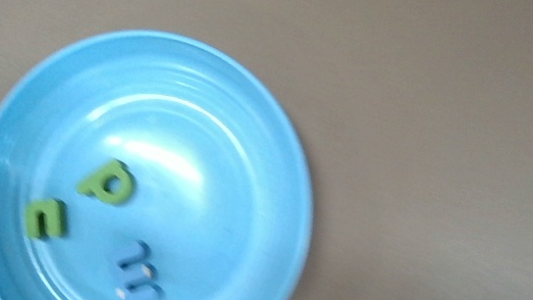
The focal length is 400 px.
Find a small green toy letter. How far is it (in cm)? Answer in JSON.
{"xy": [96, 185], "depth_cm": 24.2}
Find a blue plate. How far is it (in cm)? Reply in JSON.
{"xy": [157, 101], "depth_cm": 24.3}
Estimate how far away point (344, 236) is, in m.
0.236
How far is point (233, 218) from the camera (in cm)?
23.9
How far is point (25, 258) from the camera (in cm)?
24.6
